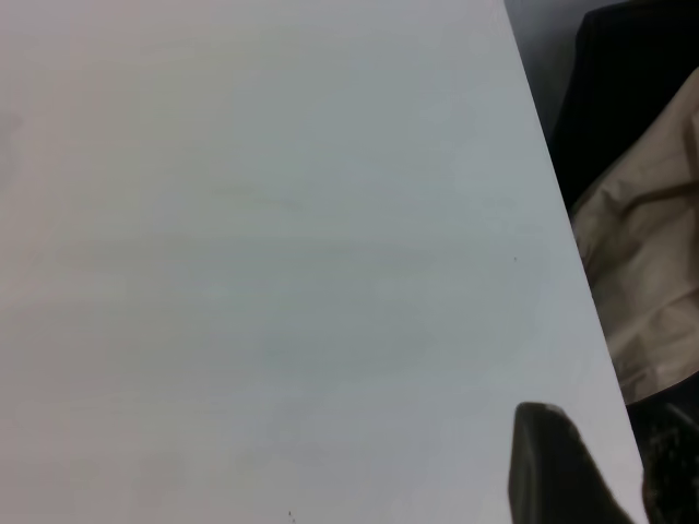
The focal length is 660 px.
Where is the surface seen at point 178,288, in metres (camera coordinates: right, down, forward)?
(-0.121, 0.015, 0.488)

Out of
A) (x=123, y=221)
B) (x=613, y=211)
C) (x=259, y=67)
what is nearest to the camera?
(x=123, y=221)

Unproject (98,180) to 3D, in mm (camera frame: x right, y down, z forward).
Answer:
(-192, -68, 525)

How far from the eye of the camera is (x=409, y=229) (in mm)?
540

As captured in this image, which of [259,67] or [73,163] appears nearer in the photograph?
[73,163]

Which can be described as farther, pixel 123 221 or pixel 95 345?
pixel 123 221

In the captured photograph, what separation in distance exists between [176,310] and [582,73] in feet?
2.003

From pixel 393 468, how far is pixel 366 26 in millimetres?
423

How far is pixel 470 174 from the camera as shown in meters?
0.576

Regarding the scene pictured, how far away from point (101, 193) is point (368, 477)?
29.5 cm

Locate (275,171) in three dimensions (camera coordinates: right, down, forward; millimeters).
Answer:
(-56, -80, 551)

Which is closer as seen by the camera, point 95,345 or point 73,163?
point 95,345

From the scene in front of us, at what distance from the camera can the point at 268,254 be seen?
1.678 feet

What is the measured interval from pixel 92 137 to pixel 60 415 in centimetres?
23.2

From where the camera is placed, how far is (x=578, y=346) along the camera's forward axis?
20.01 inches

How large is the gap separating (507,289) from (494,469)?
0.467 feet

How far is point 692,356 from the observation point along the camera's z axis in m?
0.649

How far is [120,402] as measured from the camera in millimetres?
442

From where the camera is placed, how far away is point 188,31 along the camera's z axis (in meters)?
0.618

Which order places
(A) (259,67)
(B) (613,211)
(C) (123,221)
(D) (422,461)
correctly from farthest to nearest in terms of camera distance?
(B) (613,211) → (A) (259,67) → (C) (123,221) → (D) (422,461)

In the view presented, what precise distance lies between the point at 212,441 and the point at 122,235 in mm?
174

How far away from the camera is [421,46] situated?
646 mm

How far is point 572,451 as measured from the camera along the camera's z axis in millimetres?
101
